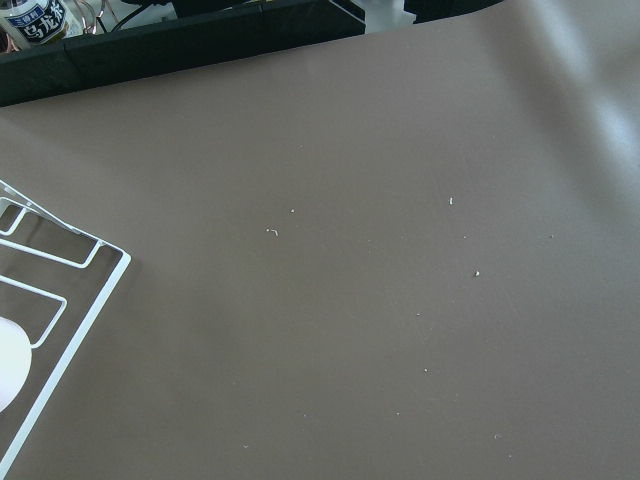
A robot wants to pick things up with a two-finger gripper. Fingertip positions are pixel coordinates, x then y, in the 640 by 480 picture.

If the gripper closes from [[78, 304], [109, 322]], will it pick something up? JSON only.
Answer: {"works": true}

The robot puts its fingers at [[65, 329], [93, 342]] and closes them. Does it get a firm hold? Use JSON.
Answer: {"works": true}

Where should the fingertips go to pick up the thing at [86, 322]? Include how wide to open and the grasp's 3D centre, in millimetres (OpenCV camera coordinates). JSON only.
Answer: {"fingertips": [[70, 316], [126, 298]], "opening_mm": 48, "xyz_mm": [-188, 55, 395]}

